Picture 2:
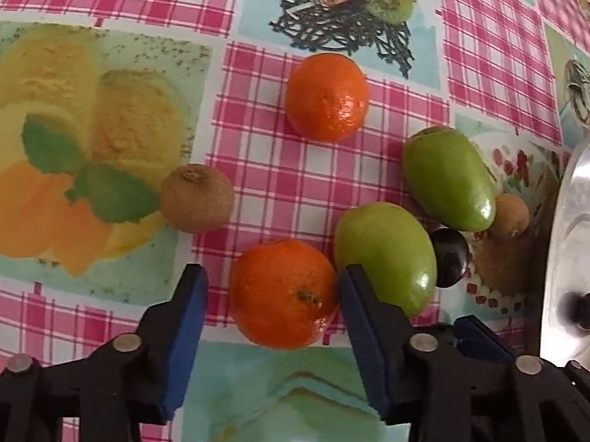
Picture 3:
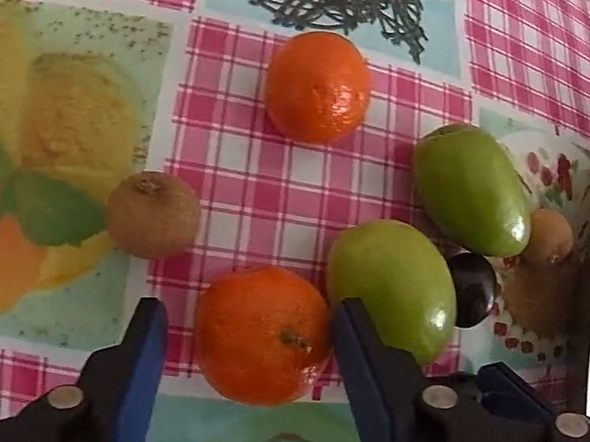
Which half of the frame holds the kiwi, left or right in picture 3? left
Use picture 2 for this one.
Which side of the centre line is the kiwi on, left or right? left
